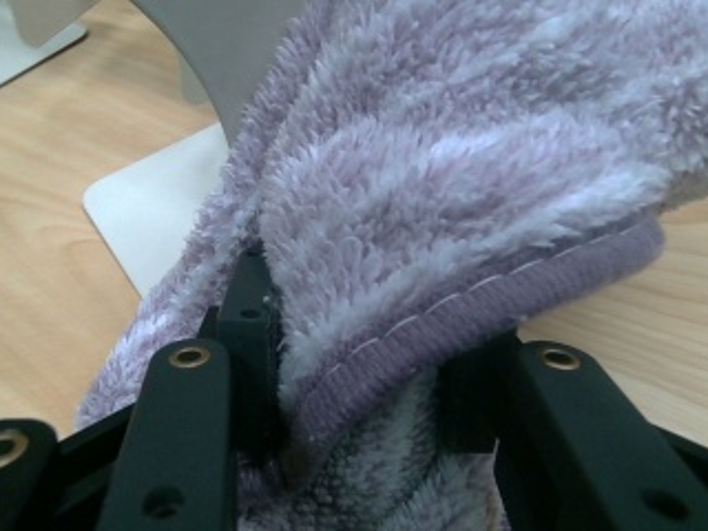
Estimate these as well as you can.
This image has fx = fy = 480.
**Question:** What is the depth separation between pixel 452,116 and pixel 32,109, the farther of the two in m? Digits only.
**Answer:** 0.124

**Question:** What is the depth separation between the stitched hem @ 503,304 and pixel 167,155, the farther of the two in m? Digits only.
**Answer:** 0.113

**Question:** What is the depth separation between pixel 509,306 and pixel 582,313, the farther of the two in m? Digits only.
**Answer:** 0.074

